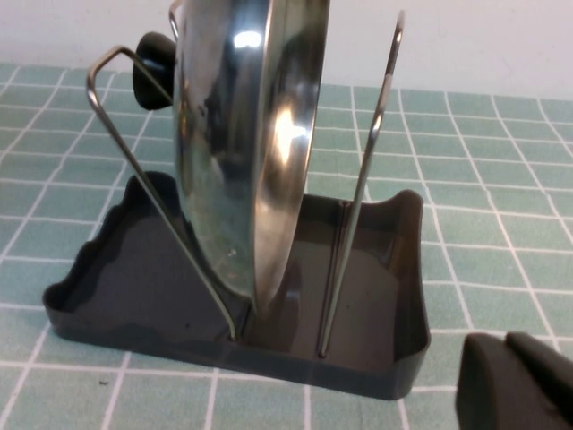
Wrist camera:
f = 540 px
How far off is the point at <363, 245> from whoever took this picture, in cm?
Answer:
38.9
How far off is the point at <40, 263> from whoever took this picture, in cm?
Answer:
34.8
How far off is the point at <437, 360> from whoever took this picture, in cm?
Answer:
31.7
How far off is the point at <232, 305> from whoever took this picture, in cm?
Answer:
33.5
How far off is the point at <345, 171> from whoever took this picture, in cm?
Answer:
46.1
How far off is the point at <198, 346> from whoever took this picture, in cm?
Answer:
29.2
